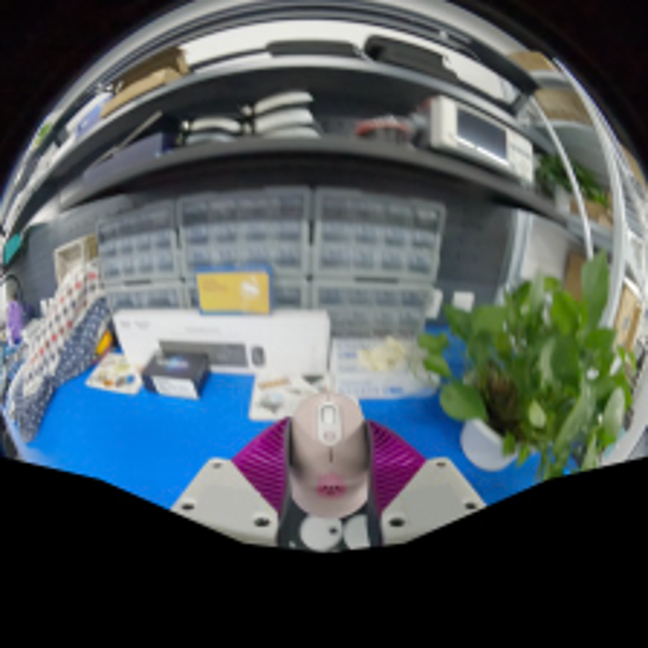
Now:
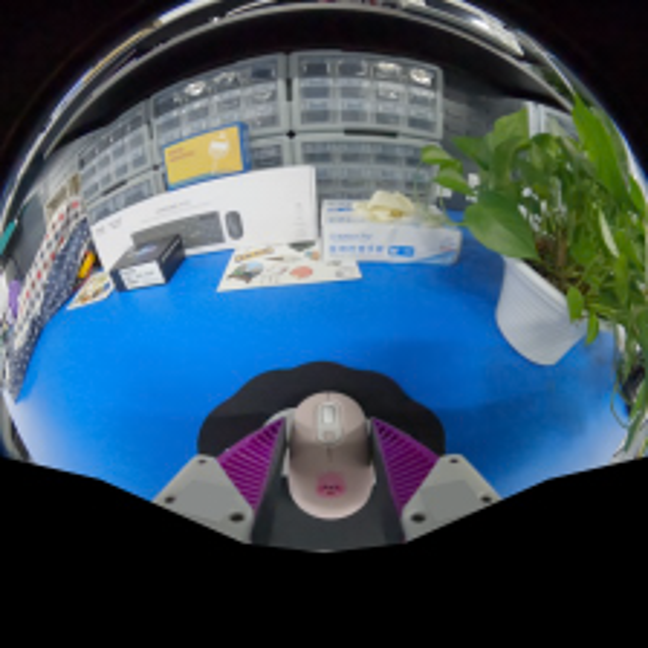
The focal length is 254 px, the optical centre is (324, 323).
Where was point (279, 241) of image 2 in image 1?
[294, 371]
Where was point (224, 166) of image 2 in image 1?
[253, 307]
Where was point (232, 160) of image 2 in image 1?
[261, 304]
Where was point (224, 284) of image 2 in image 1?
[254, 413]
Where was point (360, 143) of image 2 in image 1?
[366, 290]
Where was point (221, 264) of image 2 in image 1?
[246, 389]
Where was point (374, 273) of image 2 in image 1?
[371, 408]
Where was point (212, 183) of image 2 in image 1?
[241, 319]
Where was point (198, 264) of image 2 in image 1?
[223, 383]
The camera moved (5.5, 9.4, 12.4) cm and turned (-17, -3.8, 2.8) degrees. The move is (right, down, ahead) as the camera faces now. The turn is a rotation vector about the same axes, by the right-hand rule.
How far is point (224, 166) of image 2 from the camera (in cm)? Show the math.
Match in image 1: (253, 307)
Lens distortion: too large to triangulate
Depth by eye ≈ 33.3 cm
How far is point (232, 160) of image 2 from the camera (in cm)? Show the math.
Match in image 1: (261, 304)
Lens distortion: too large to triangulate
Depth by eye ≈ 32.8 cm
